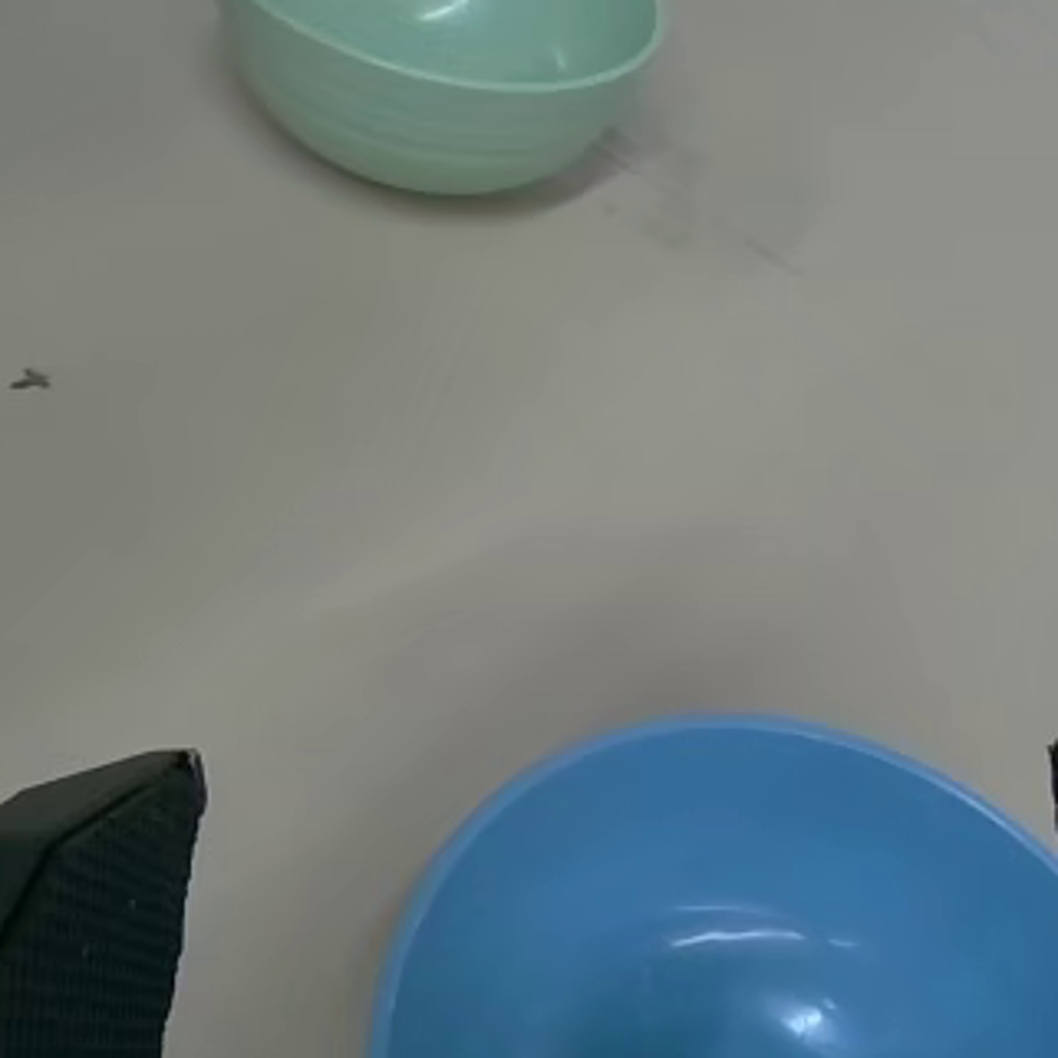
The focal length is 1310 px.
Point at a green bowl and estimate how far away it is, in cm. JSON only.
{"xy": [433, 21], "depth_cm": 40.2}
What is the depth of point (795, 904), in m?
0.235
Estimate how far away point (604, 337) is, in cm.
35.6
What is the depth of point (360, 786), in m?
0.256
